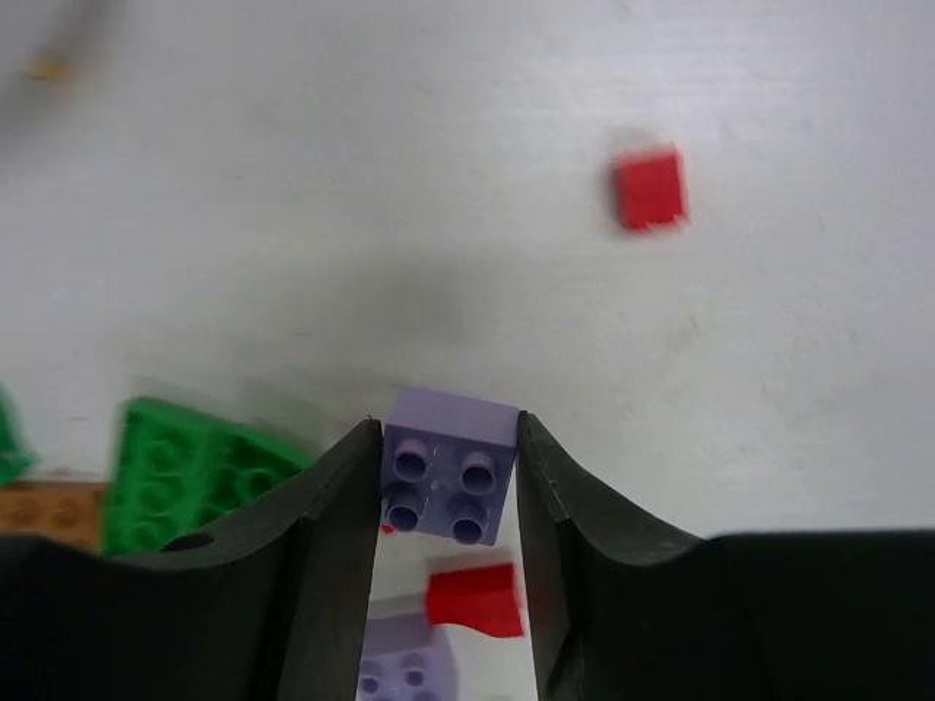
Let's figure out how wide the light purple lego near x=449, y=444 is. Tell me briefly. roughly 3 cm
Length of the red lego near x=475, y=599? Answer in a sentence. I'd put the red lego near x=475, y=599 at 3 cm.
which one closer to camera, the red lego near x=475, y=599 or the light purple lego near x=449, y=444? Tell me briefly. The light purple lego.
